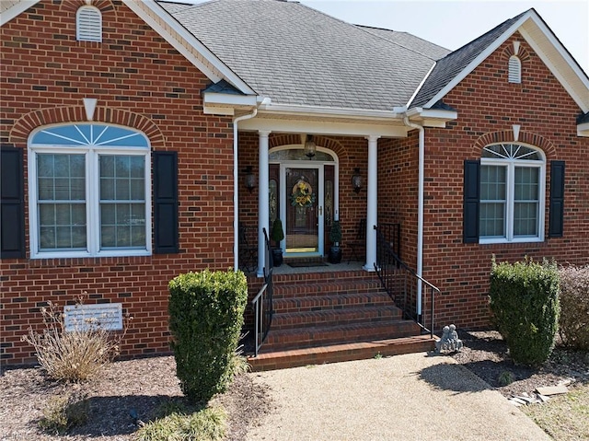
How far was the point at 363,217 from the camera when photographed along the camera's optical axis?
29.8 ft

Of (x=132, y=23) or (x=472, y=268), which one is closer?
(x=132, y=23)

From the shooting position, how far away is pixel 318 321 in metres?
6.60

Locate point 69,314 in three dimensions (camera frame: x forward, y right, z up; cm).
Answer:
(569, -311, -130)

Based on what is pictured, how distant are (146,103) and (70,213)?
1892 millimetres

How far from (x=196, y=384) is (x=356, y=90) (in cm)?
586

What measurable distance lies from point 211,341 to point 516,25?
732cm

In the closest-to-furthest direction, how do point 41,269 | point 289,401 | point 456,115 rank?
point 289,401
point 41,269
point 456,115

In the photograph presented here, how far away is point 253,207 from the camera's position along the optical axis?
834cm

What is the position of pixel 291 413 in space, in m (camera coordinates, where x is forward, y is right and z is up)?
(4.46, -0.03, -2.10)

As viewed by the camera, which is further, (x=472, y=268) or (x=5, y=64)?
(x=472, y=268)

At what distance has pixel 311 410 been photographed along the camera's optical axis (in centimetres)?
454

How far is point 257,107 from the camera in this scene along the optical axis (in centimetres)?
629

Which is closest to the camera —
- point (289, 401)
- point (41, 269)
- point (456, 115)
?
point (289, 401)

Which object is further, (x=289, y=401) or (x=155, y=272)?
(x=155, y=272)

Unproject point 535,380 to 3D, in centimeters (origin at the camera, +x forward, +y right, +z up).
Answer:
(529, 310, -206)

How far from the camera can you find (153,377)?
514 centimetres

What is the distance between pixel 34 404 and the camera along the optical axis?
435cm

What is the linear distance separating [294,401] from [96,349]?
2.44 m

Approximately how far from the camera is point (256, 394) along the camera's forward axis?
4848 mm

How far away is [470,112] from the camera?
734 cm

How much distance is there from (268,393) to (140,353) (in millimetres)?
2204

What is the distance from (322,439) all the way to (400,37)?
11.4 meters
